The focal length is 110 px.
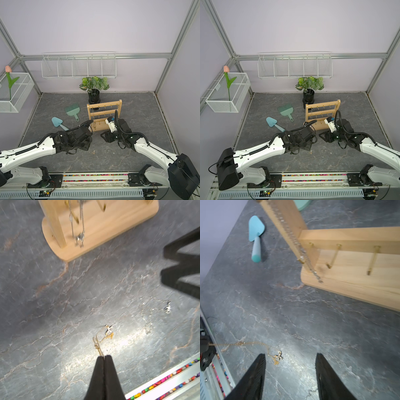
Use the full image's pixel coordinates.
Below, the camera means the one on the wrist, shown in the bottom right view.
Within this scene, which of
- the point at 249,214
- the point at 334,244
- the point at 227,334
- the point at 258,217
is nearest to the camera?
the point at 334,244

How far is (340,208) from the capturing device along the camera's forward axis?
0.262 m

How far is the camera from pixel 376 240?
4.72 inches

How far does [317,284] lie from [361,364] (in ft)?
0.458

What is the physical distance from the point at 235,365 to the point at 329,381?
29.6 centimetres

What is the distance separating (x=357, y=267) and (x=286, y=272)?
156 mm

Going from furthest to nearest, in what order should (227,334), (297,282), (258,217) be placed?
(258,217) → (227,334) → (297,282)

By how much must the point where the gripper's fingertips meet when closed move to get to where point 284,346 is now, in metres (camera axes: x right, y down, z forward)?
(-0.023, 0.042, 0.136)

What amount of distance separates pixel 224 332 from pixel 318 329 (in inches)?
11.78

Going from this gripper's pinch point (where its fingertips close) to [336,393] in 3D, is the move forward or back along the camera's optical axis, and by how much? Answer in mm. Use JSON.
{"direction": "back", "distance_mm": 34}

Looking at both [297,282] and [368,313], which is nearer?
[368,313]

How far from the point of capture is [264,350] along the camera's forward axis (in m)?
0.249

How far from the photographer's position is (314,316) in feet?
0.729

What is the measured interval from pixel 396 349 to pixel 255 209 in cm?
59.6

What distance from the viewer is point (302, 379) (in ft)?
0.664

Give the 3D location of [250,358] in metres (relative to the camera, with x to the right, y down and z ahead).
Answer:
(-0.120, 0.131, 0.261)

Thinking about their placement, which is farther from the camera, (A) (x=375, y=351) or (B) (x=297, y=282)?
(B) (x=297, y=282)

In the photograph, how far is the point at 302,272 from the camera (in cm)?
24.7

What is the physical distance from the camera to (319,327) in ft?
0.701

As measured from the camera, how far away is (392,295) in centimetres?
17.1

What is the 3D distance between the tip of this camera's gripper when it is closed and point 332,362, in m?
0.121

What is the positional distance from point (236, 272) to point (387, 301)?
0.425m

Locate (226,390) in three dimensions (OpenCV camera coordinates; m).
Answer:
(-0.184, 0.210, 0.267)

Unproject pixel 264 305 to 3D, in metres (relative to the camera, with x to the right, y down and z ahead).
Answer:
(-0.095, 0.013, 0.286)

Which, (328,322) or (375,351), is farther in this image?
(328,322)

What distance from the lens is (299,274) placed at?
26.4cm

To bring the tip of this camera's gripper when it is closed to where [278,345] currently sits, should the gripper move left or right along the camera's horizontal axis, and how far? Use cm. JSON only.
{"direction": "left", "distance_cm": 3.8}
